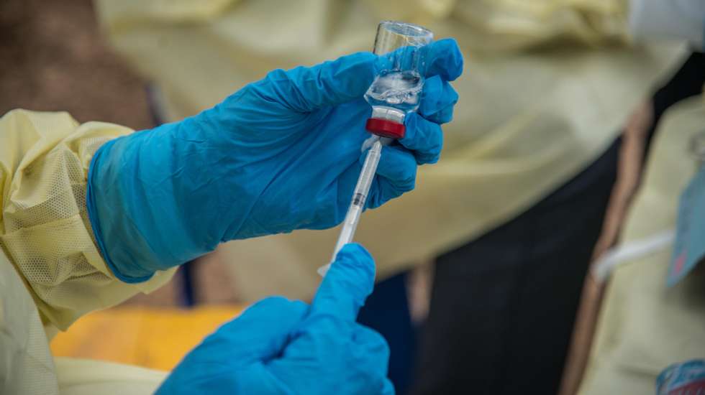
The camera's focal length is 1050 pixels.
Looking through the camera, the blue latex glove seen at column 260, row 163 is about 21 inches away.
